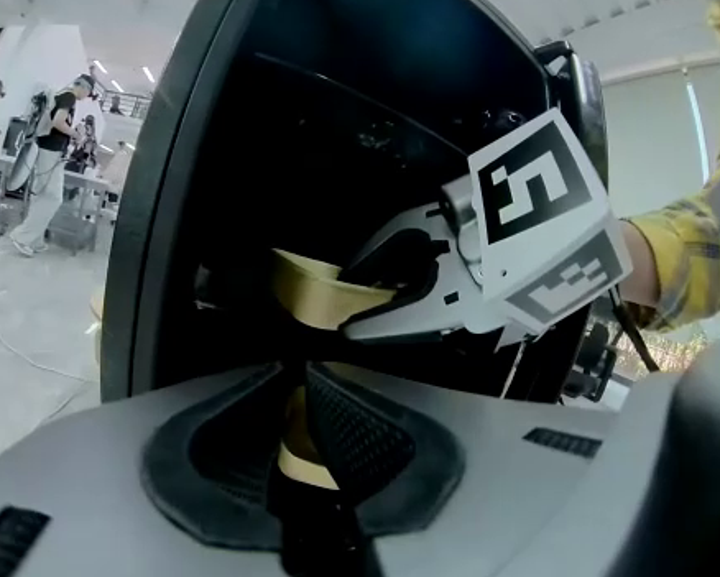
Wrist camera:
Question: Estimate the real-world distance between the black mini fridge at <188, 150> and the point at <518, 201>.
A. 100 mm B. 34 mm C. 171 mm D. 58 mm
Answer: C. 171 mm

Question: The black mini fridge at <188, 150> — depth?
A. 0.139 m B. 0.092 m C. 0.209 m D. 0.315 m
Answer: B. 0.092 m

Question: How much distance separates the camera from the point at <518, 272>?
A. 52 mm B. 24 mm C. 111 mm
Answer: C. 111 mm

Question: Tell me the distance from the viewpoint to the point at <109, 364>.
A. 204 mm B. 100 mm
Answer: B. 100 mm

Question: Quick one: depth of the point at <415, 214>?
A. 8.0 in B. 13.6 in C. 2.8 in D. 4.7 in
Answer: A. 8.0 in

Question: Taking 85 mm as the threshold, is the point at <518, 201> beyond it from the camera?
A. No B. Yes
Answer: B. Yes

